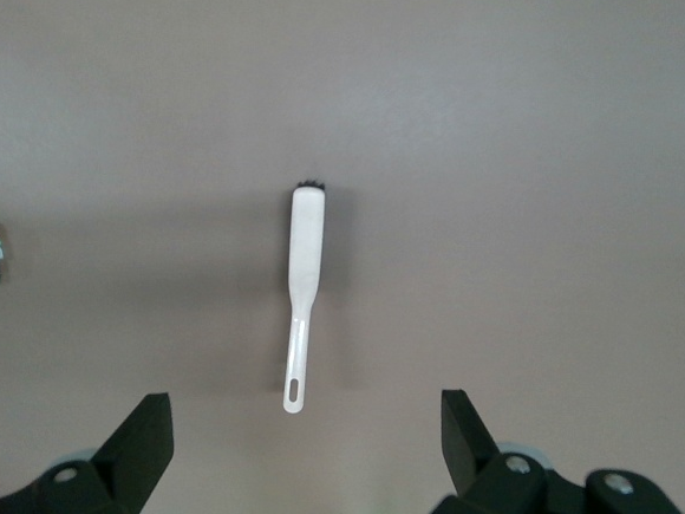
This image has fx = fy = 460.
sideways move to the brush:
22 mm to the left.
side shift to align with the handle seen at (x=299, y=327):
32 mm to the left.
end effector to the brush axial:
393 mm.
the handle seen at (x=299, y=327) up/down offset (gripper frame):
104 mm down.
